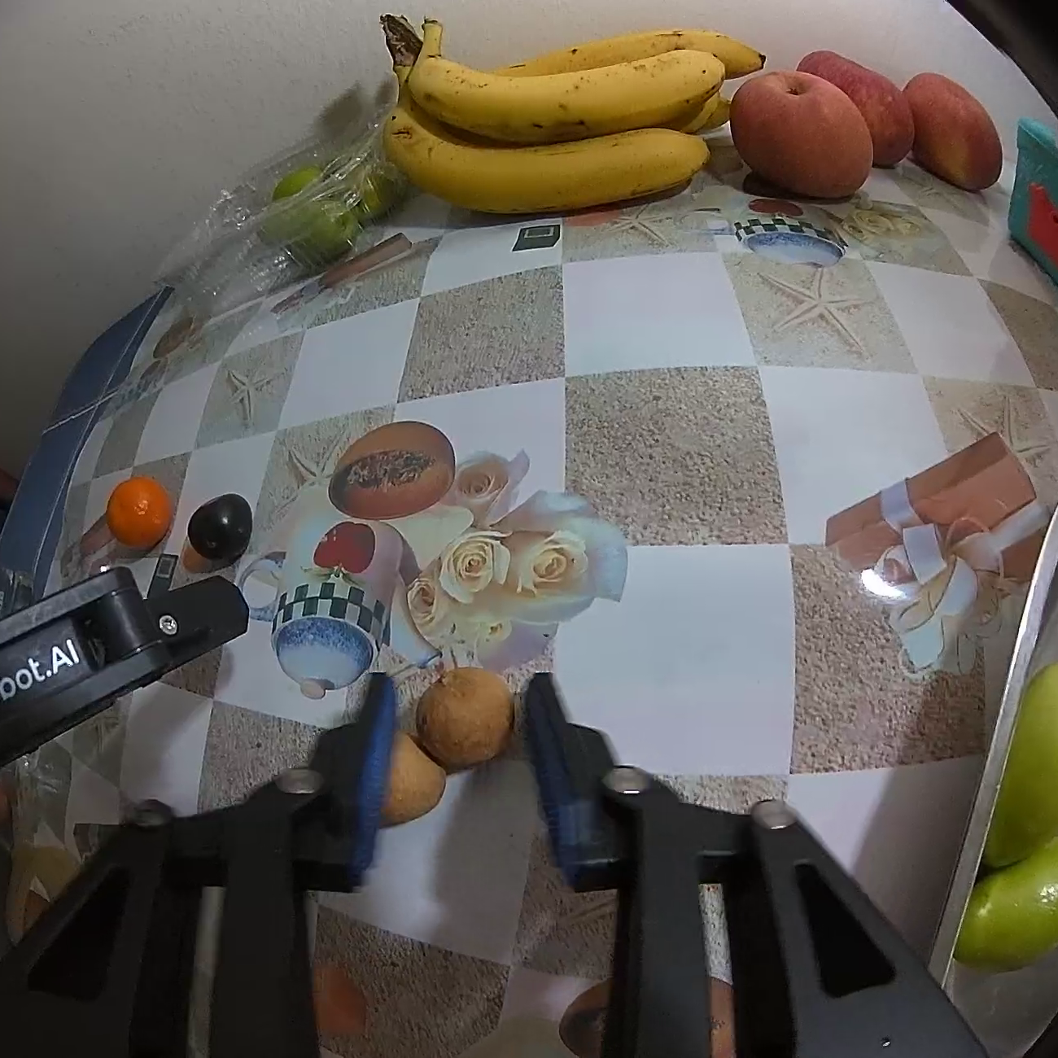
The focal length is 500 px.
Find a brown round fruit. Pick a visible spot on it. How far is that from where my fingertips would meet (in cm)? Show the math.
Where the fingertips would meet: pixel (459, 697), depth ≈ 12.9 cm
Brown round fruit: pixel (464, 710), depth ≈ 11.5 cm
Ahead = object depth − fingertip depth = 11.5 − 12.9 = -1.4 cm
Right of the fingertips ≈ 0.1 cm
Down from the fingertips ≈ -0.1 cm
Straight-line distance = √(ahead² + right² + down²) = √((-1.4)² + 0.1² + (-0.1)²) = 1.4 cm
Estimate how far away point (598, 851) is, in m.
0.065
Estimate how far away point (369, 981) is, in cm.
11.4
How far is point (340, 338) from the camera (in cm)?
21.7
